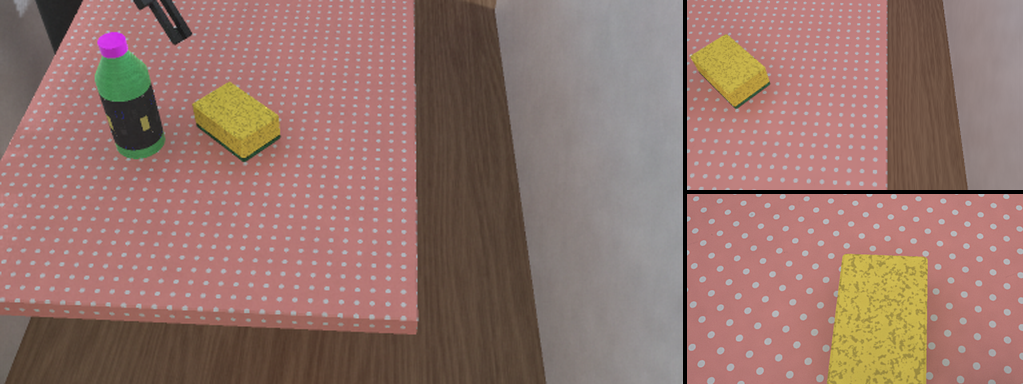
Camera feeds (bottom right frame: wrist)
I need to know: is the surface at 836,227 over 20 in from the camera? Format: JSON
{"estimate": false}

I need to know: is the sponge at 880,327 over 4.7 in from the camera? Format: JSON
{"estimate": true}

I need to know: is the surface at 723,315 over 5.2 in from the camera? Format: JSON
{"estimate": true}

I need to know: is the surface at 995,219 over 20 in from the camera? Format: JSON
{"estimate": false}

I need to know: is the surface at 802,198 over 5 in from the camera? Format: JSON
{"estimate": true}

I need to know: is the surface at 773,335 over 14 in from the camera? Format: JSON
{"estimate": false}

